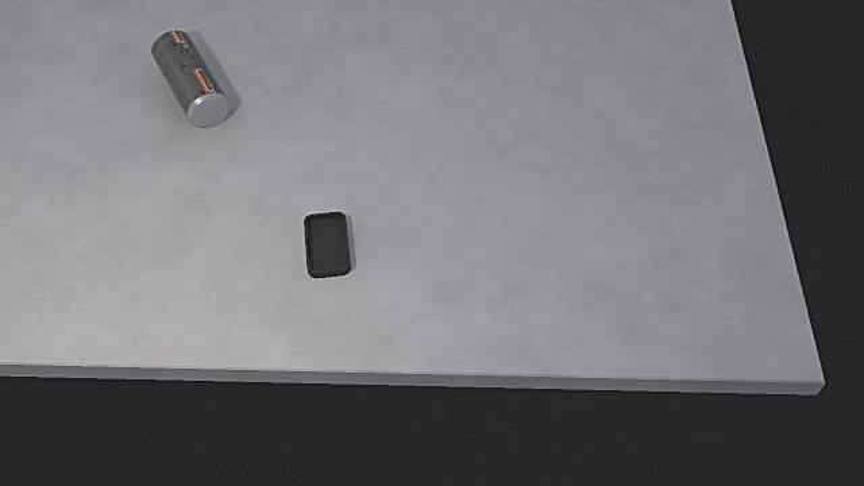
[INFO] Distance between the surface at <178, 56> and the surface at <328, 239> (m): 0.31
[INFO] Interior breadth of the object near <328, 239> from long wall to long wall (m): 0.04
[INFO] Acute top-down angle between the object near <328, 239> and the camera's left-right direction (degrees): 82
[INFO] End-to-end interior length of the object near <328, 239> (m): 0.07
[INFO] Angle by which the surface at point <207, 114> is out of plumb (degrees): 0
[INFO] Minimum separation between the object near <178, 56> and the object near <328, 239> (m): 0.19
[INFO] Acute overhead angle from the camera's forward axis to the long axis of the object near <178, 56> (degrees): 30
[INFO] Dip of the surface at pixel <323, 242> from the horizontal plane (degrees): 0
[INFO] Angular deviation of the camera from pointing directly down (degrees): 36
